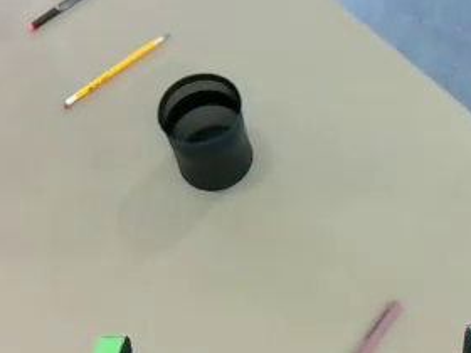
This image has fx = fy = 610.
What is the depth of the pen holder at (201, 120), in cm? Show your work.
Actual span ≈ 11.8 cm
Edges: (185, 77), (232, 183)
Span in the image = √((232 - 185)² + (183 - 77)²) = 116 px
Distance = focal length · actual span / span in the image = 610 · 11.8 / 116 = 62.1 cm
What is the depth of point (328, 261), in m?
0.597
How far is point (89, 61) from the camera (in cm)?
73.7
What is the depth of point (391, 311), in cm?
56.5
